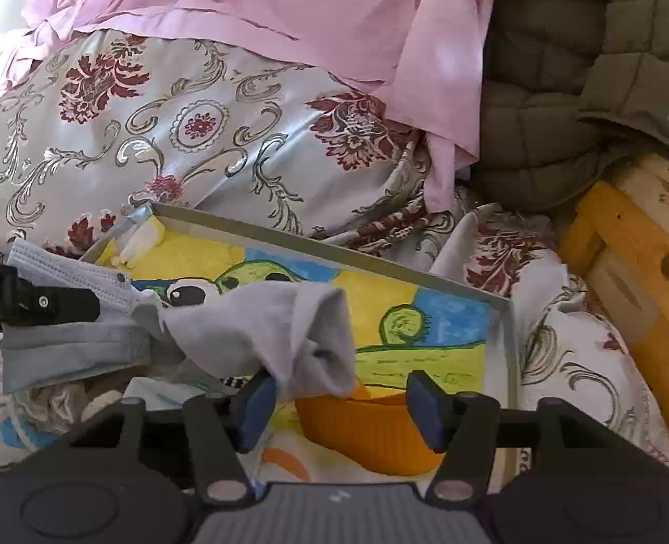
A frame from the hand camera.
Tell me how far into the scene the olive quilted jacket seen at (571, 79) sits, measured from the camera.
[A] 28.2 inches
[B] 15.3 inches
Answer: [B] 15.3 inches
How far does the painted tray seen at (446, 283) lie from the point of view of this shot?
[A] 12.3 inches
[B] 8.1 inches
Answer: [A] 12.3 inches
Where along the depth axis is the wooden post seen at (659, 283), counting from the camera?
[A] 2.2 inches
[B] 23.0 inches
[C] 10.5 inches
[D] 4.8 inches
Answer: [C] 10.5 inches
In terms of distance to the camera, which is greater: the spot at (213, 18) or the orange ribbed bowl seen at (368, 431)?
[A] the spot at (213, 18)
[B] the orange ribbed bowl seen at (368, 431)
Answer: [A] the spot at (213, 18)
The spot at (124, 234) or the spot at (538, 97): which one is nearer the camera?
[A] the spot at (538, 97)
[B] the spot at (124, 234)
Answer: [B] the spot at (124, 234)
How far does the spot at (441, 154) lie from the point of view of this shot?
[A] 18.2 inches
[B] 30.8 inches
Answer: [A] 18.2 inches
